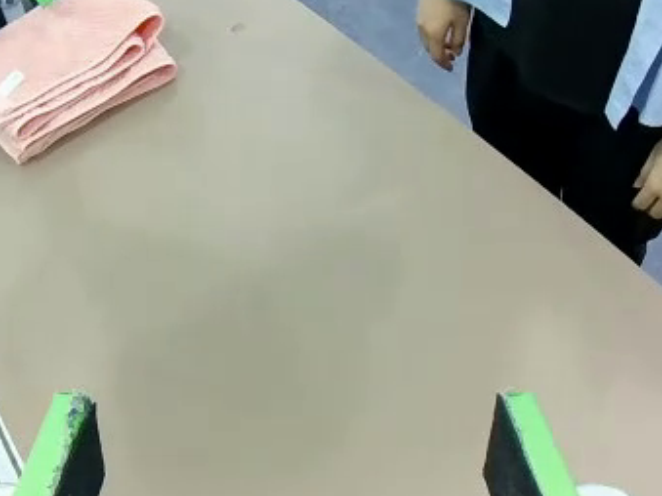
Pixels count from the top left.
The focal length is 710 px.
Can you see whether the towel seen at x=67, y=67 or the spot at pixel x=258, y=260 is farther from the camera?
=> the towel seen at x=67, y=67
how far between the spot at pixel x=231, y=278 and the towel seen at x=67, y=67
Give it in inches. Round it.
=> 14 inches
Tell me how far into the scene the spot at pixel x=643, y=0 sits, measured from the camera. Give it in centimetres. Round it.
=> 60 centimetres
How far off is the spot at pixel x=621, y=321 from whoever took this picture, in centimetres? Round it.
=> 65 centimetres
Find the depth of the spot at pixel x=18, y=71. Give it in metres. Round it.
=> 0.81 metres
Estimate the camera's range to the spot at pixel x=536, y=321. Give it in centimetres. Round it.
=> 65 centimetres
